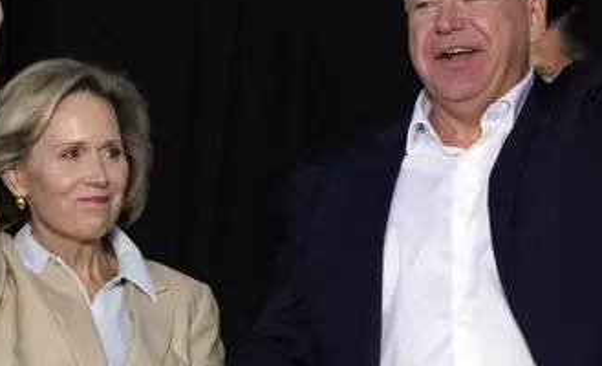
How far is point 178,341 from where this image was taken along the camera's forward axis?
7978mm

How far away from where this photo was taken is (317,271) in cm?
743

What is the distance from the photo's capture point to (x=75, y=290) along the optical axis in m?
7.78

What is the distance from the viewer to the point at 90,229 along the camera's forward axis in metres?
7.90

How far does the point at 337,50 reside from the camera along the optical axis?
34.4ft

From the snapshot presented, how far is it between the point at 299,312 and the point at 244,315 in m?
2.83

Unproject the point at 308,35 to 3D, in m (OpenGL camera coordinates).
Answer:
(0.02, 0.36, -10.44)

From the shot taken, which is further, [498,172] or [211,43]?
[211,43]

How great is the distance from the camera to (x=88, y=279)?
26.1ft

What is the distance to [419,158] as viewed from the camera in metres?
7.49

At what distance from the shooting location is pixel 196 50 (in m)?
10.2

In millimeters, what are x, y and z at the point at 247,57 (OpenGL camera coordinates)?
(-130, 306, -10337)

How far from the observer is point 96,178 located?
789cm

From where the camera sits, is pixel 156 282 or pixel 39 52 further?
pixel 39 52

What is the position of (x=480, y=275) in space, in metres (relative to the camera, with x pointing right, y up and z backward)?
(0.30, -0.15, -7.02)

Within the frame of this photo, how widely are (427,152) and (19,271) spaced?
80 centimetres

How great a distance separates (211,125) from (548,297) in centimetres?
341

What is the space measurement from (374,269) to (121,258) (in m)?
0.98

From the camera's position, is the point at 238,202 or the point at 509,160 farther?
the point at 238,202

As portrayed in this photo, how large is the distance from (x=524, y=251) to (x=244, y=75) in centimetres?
346

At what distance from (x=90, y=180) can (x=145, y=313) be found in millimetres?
274
